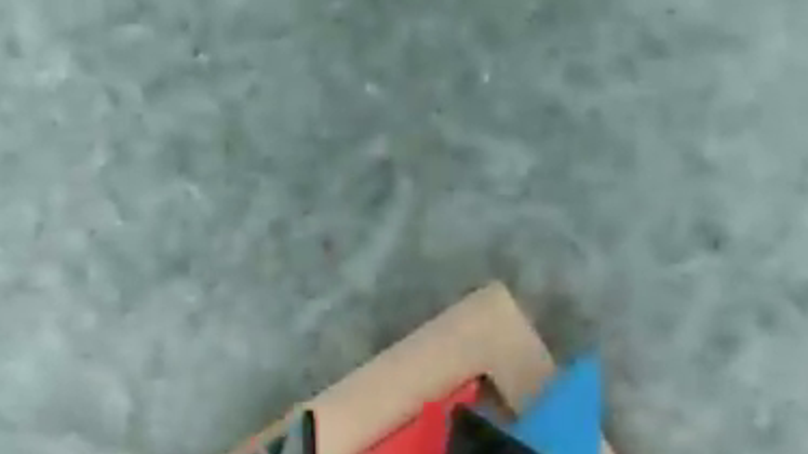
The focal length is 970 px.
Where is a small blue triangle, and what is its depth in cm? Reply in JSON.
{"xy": [560, 424], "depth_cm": 14.0}
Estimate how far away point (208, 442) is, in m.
0.148
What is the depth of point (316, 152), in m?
0.144
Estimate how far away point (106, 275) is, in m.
0.145
